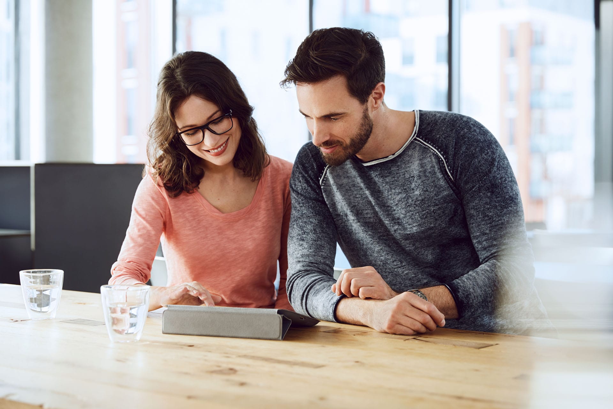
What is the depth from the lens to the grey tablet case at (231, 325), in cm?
101.4
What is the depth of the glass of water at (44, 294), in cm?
118.0
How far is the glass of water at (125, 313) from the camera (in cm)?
96.2
